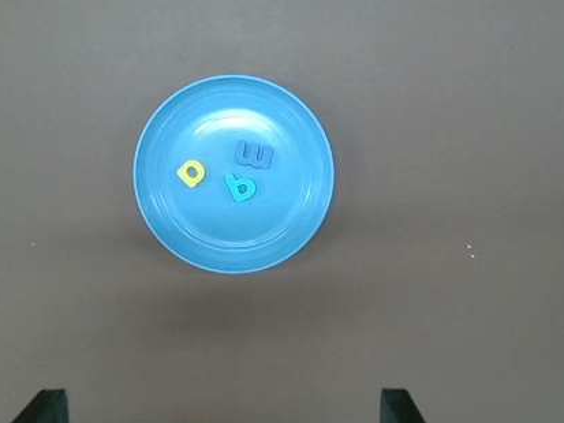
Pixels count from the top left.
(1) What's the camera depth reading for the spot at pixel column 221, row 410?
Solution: approximately 59.2 cm
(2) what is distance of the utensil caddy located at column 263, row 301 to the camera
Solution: No utensil caddy in view, so I can't say.
